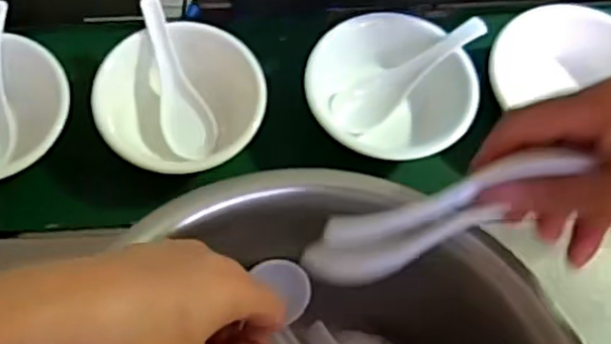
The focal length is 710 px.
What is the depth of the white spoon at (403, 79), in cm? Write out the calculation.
Opposite edges: (332, 122), (486, 28)
Real size parallel to the image plane ≈ 12.7 cm
Apparent size = √((486 − 332)² + (122 − 28)²) = 180 px
Distance from the camera = focal length × real size / apparent size = 710 × 12.7 / 180 = 50.1 cm
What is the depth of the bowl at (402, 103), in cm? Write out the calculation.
Opposite edges: (303, 88), (479, 88)
Real size parallel to the image plane ≈ 12.5 cm
Apparent size = 479 − 303 = 176 px
Distance from the camera = focal length × real size / apparent size = 710 × 12.5 / 176 = 50.4 cm
